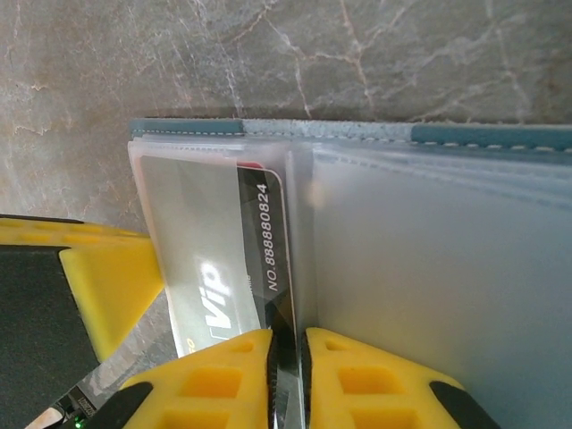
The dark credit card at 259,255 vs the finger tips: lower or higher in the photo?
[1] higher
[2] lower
[1] higher
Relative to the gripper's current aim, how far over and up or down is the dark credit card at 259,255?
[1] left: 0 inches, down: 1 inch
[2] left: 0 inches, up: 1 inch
[2] left: 0 inches, up: 1 inch
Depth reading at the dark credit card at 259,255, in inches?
3 inches.
